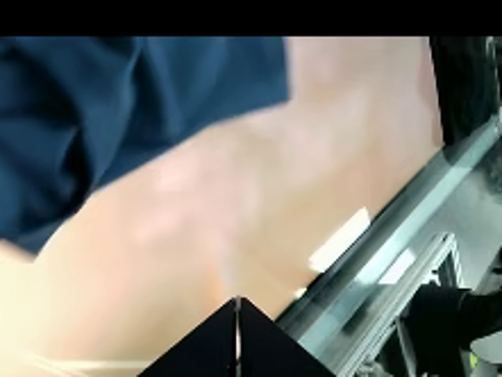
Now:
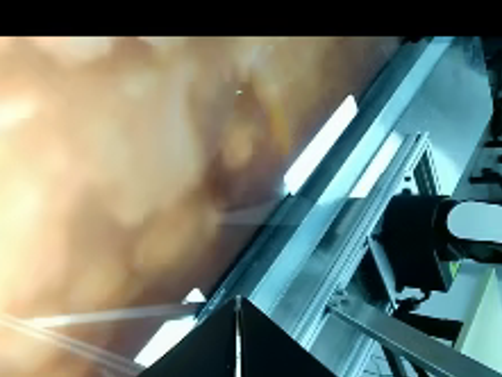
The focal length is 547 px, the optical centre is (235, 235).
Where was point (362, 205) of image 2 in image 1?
[391, 290]
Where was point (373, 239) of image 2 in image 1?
[400, 321]
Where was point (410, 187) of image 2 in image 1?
[435, 280]
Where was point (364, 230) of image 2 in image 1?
[393, 311]
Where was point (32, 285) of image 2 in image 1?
[125, 294]
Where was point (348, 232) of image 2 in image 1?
[378, 312]
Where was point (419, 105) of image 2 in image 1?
[447, 209]
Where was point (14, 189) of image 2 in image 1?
[127, 210]
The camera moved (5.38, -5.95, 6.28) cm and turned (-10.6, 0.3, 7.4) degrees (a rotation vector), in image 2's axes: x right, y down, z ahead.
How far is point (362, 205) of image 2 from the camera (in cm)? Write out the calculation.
Match in image 1: (391, 290)
Lens distortion: small
With the camera's turn undone = (391, 290) rotated by (10.6, -0.3, -7.4) degrees = (387, 168)
Shift in y = 168 - 205 = -37 px
Pixels from centre = 168 - 235 = -67 px
Depth = (focal length × move down - pixels from centre × move ahead) / shift = (547 × (-5.95) - (-67) × 6.28) / (-37) = (-3254.65 - (-420.76)) / (-37) = -2833.89 / (-37) = 76.6 cm
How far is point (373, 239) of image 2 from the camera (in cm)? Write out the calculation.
Match in image 1: (400, 321)
Lens distortion: small
With the camera's turn undone = (400, 321) rotated by (10.6, -0.3, -7.4) degrees = (399, 198)
Shift in y = 198 - 239 = -41 px
Pixels from centre = 198 - 235 = -37 px
Depth = (focal length × move down - pixels from centre × move ahead) / shift = (547 × (-5.95) - (-37) × 6.28) / (-41) = (-3254.65 - (-232.36)) / (-41) = -3022.29 / (-41) = 73.7 cm
